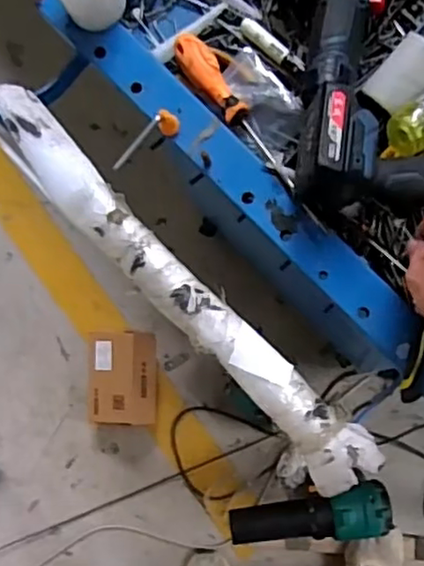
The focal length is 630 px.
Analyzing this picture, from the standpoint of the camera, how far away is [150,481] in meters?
1.330

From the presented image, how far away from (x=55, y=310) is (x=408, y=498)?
87.3 centimetres

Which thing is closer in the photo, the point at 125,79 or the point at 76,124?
the point at 125,79

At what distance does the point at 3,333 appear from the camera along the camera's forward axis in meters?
1.434

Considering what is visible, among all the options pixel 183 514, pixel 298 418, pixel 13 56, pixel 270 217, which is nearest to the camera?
pixel 298 418

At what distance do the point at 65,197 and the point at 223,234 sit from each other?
0.793 m

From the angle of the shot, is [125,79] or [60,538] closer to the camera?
[125,79]

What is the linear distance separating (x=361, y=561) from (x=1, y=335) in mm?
921

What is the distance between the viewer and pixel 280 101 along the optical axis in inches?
25.40

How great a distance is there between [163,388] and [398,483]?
21.28 inches

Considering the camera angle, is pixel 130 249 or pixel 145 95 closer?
pixel 130 249

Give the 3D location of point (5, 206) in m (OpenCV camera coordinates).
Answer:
(-0.462, -0.166, 1.463)

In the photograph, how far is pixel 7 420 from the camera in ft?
4.599

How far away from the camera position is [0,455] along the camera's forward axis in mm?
1389

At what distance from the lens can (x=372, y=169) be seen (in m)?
0.549

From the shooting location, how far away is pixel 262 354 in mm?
554

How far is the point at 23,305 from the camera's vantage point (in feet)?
4.727

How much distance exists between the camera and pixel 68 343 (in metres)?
1.418

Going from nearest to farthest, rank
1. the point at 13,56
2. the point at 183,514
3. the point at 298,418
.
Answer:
1. the point at 298,418
2. the point at 183,514
3. the point at 13,56

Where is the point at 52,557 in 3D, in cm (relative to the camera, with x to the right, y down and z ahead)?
(-35.8, 61.3, 135.0)

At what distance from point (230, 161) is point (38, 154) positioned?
0.179 m

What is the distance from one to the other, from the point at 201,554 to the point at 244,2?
1045 millimetres

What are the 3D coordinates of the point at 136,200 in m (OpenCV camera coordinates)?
(-0.161, -0.170, 1.383)
